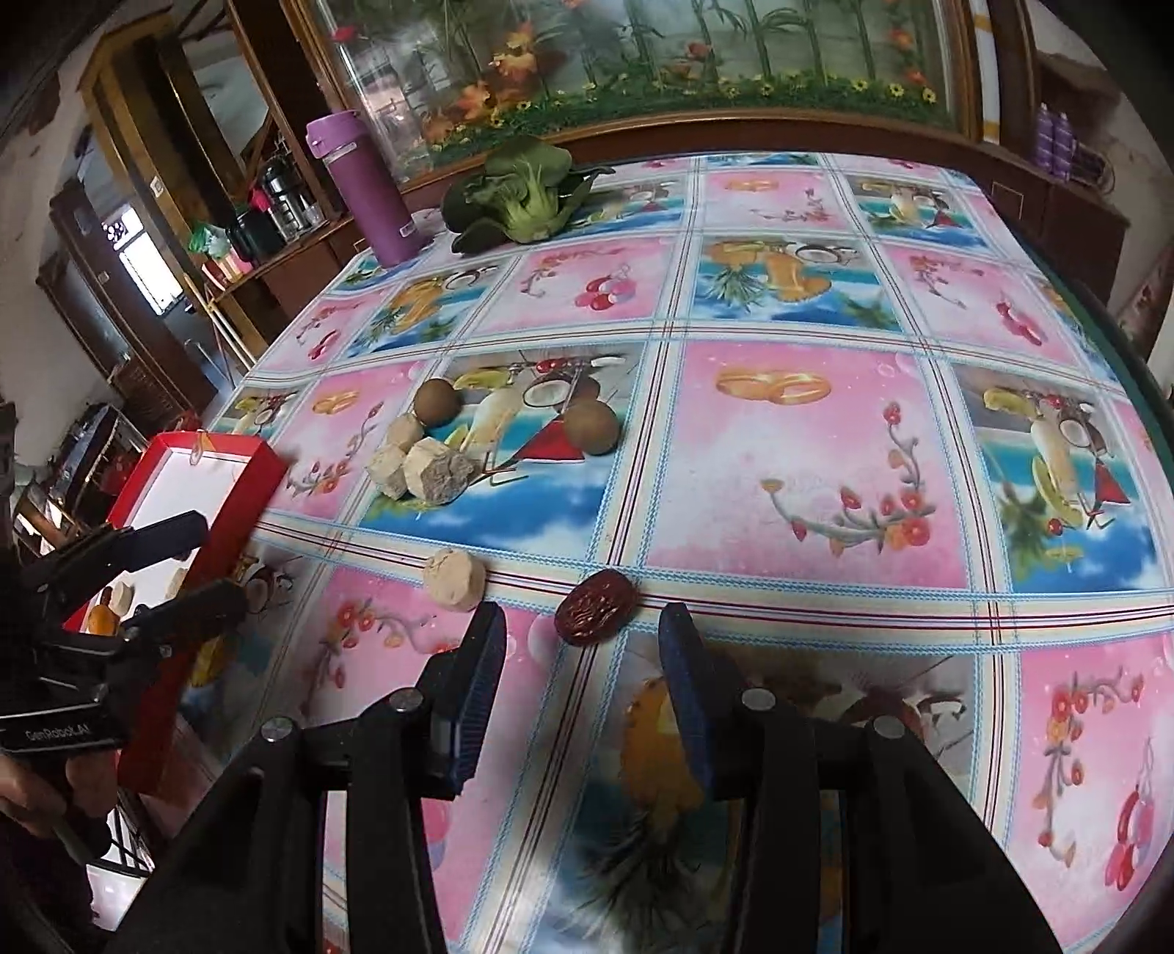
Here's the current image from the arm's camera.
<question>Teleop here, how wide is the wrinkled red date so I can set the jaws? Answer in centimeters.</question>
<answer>Approximately 1.9 centimeters</answer>
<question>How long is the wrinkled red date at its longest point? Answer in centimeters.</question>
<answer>Approximately 2.7 centimeters</answer>
